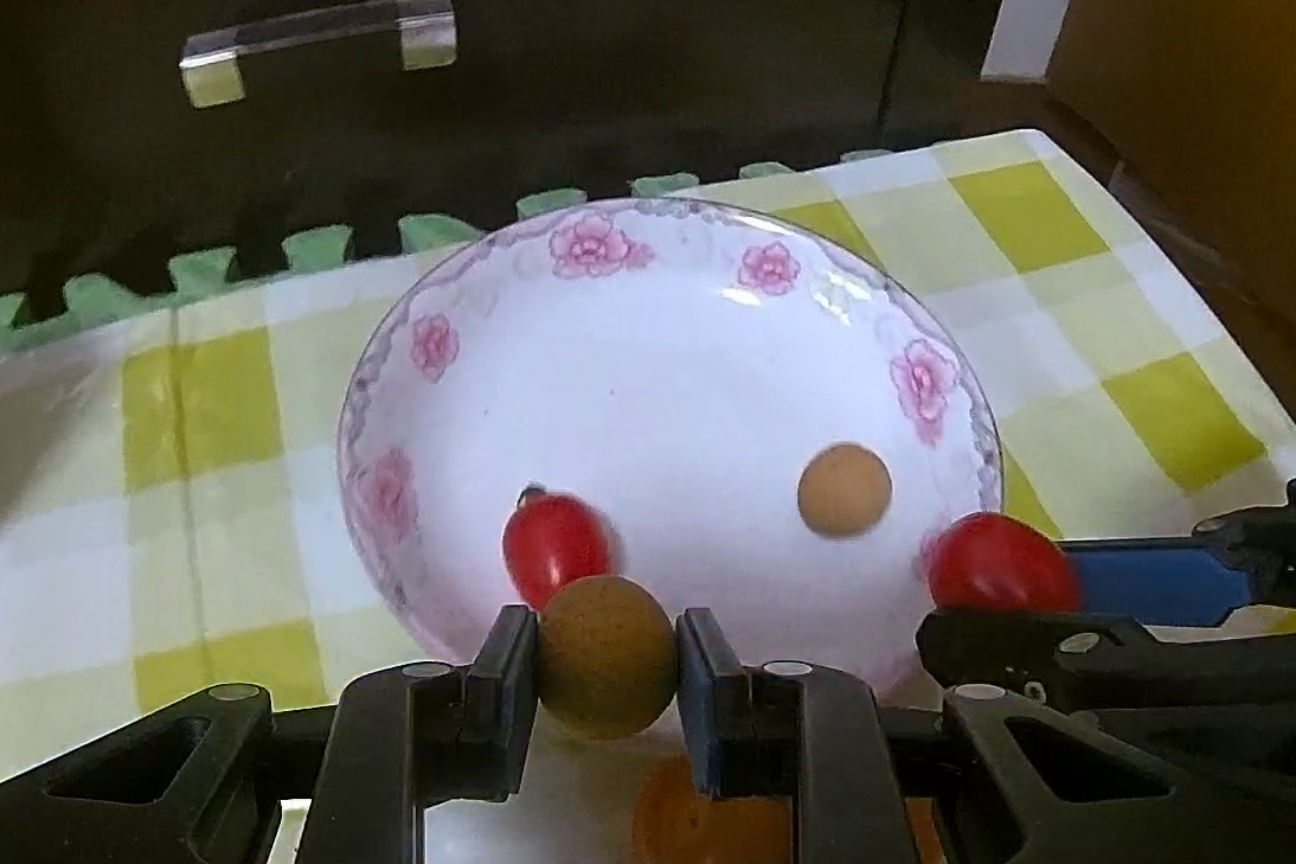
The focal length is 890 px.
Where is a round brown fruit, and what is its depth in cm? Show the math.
Location: (604, 654)
Edge pixels: (606, 575), (606, 737)
Span in pixels = 737 - 575 = 162 px
True span ≈ 2.8 cm
Depth = focal length * true span / span in pixels = 890 * 2.8 / 162 = 15.4 cm
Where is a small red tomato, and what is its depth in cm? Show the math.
Location: (552, 537)
Edge pixels: (505, 565), (596, 516)
Span in pixels = sqrt((596 - 505)^2 + (565 - 516)^2) = 103 px
True span ≈ 2.6 cm
Depth = focal length * true span / span in pixels = 890 * 2.6 / 103 = 22.5 cm
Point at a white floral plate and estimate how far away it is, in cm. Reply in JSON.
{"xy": [658, 360], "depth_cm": 28.6}
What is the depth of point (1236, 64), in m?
0.61
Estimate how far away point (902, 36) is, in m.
0.33
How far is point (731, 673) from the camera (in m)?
0.12
